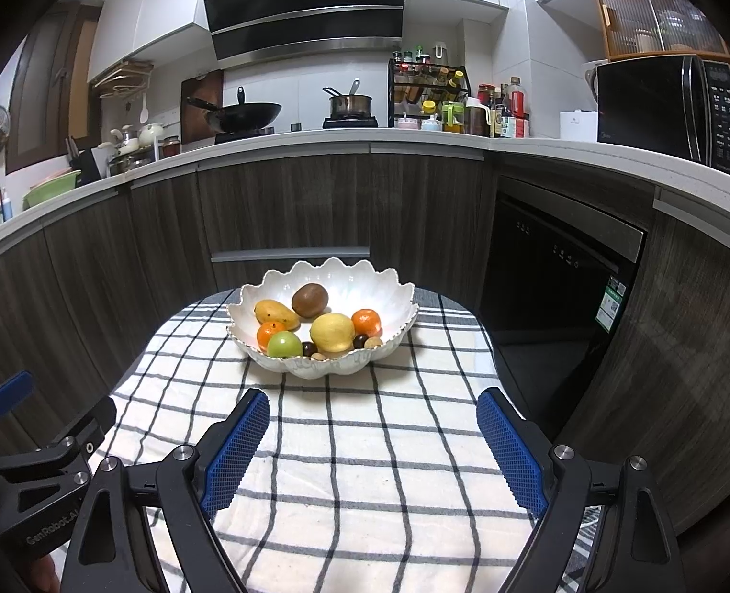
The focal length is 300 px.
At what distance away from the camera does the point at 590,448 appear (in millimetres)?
359

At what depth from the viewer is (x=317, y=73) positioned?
1.121m

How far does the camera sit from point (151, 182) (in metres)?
0.830

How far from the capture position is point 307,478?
0.247 metres

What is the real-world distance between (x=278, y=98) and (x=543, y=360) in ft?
5.024

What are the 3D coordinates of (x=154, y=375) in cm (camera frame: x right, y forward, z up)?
(-33.0, 36.3, -11.8)

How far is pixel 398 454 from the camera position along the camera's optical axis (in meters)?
0.274

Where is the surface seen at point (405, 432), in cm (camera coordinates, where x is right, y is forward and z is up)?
(4.4, 29.9, -14.9)

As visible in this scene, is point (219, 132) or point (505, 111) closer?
point (505, 111)

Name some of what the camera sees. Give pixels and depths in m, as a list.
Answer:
- white cloth [368,459]: 0.270 m
- white scalloped bowl [320,368]: 0.327 m

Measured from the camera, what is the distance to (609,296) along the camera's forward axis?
0.358m

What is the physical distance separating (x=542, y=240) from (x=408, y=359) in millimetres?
440

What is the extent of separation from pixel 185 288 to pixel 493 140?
1.236 metres

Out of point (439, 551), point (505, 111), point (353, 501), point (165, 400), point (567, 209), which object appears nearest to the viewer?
point (439, 551)

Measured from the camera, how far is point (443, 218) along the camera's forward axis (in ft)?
2.974

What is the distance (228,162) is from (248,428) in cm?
97.4

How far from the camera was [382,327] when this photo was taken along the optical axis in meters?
0.463

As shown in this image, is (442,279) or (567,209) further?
(442,279)
